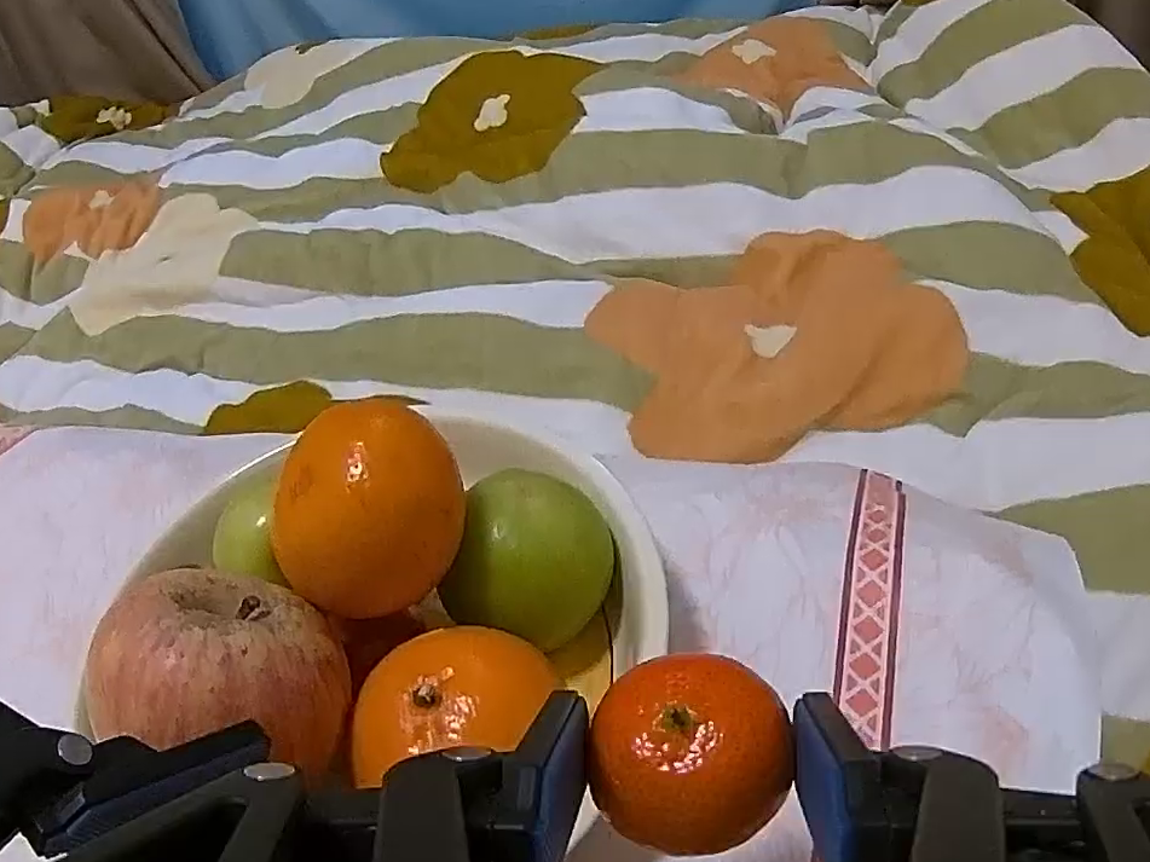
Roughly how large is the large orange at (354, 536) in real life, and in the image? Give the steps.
Real span ≈ 5.5 cm
Edge pixels: (320, 606), (417, 412)
Span in pixels = √((417 − 320)² + (606 − 412)²) = 217 px
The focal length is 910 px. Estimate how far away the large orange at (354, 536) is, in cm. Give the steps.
Depth = focal length × real span / span in pixels = 910 × 5.5 / 217 = 23.1 cm
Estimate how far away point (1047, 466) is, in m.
0.515
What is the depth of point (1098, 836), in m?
0.076
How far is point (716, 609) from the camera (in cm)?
27.5
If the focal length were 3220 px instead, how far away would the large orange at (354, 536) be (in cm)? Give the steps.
Depth = focal length × real span / span in pixels = 3220 × 5.5 / 217 = 81.6 cm
